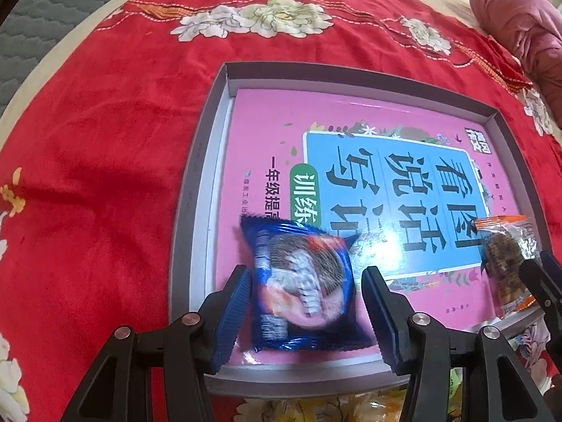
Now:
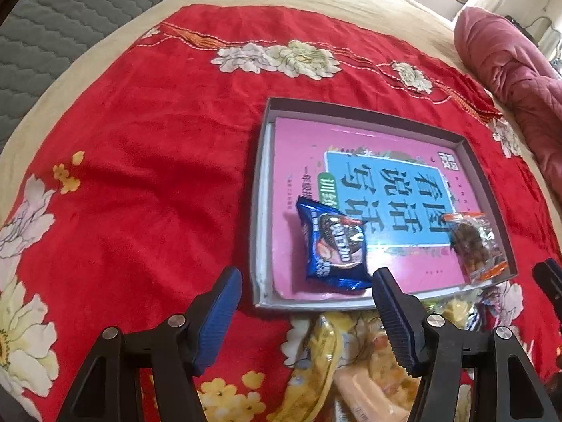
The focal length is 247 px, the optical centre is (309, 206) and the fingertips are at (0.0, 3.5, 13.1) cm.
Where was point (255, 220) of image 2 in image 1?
[184, 248]
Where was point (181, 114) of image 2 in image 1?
[117, 103]
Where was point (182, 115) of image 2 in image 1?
[118, 104]
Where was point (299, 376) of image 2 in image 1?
out of view
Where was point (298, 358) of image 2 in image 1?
out of view
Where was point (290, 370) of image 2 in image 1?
out of view
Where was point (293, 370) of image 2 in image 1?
out of view
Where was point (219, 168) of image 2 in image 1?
[146, 173]
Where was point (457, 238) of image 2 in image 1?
[490, 254]
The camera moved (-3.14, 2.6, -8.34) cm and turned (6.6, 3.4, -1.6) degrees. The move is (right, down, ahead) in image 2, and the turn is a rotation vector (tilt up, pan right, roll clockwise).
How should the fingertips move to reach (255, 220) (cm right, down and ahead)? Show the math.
In image 1: (184, 248)
Lens distortion: too large to triangulate
Depth ~ 19.0 cm
Right of the camera = (x - centre x) * depth / focal length = (255 - 309) * 19.0 / 247 = -4.2 cm
Down from the camera = (y - centre y) * depth / focal length = (220 - 206) * 19.0 / 247 = 1.1 cm
From the fingertips = (right, down, depth) - fingertips = (-4.2, 1.1, 19.0) - (0.0, 3.5, 13.1) = (-4.2, -2.4, 5.9) cm
Between the fingers? no
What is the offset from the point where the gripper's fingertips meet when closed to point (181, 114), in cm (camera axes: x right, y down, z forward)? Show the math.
In image 1: (117, 103)
Lens distortion: too large to triangulate
Depth ~ 23.8 cm
Right of the camera ~ -14.5 cm
Down from the camera ~ -10.4 cm
From the fingertips = (right, down, depth) - fingertips = (-14.5, -10.4, 23.8) - (0.0, 3.5, 13.1) = (-14.5, -13.9, 10.7) cm
Between the fingers? no
